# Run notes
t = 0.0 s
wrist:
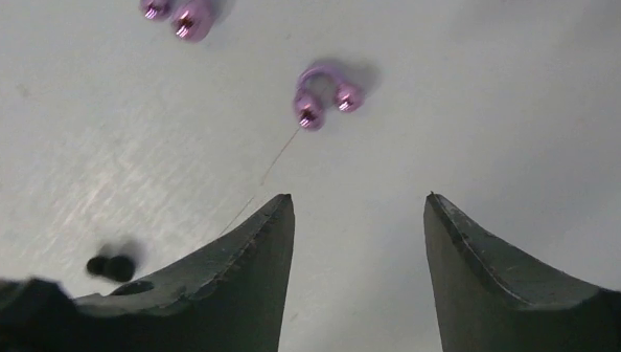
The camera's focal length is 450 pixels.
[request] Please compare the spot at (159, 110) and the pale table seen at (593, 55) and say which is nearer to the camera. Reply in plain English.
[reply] the pale table seen at (593, 55)
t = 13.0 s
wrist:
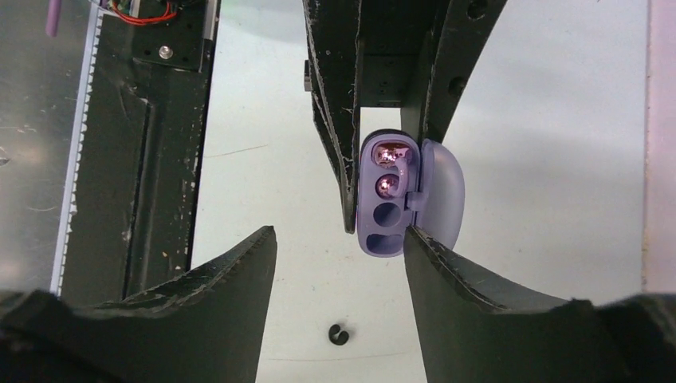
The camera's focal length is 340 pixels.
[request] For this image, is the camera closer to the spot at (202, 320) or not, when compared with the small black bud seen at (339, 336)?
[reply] Yes.
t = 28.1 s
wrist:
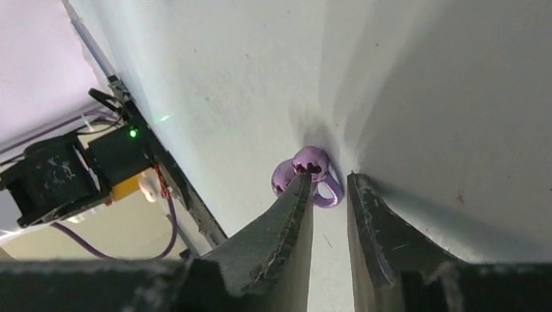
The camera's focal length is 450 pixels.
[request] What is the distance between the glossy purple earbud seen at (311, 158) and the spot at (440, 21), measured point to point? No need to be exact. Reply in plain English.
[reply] Around 8 centimeters.
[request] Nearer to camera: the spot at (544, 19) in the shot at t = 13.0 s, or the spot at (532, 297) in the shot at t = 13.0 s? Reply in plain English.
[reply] The spot at (532, 297) in the shot at t = 13.0 s, I think.
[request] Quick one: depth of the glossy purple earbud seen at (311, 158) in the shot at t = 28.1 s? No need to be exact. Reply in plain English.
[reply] 16 centimeters, roughly.
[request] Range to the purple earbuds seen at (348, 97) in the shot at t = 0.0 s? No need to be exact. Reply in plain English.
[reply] Maybe 20 centimeters.
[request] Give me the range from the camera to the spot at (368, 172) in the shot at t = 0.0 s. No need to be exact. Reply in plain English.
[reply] 22 centimeters or so.
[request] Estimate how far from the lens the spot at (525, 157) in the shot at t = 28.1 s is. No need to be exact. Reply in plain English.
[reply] Estimated at 8 centimeters.
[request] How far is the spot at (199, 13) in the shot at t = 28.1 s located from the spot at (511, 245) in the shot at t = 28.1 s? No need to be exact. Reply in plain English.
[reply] Estimated: 16 centimeters.
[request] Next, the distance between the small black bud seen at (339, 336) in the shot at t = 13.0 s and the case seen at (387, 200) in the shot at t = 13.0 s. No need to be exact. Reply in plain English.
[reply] Close to 32 centimeters.
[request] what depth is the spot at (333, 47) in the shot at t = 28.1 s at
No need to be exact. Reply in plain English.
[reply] Roughly 12 centimeters from the viewpoint.
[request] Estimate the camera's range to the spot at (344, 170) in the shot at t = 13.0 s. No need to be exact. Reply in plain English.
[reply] Close to 17 centimeters.
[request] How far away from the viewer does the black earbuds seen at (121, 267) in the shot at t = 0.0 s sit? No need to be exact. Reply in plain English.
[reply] It's about 28 centimeters away.
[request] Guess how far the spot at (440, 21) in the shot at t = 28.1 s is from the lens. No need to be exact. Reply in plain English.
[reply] That's 8 centimeters.
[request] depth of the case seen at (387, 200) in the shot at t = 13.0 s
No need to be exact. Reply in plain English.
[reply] Roughly 16 centimeters.
